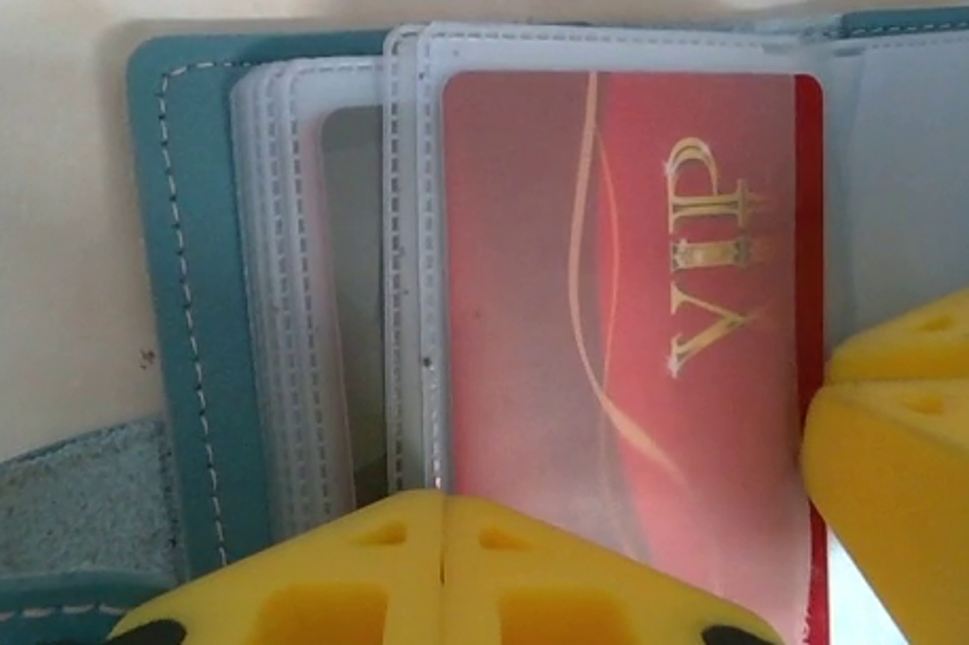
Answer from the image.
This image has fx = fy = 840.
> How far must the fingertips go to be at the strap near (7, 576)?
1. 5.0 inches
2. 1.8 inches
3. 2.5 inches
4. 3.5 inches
2. 1.8 inches
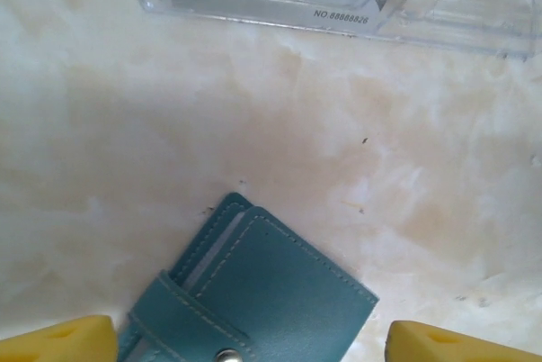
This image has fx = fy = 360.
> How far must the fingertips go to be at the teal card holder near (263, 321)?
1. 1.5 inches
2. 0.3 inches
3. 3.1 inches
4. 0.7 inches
1. 1.5 inches
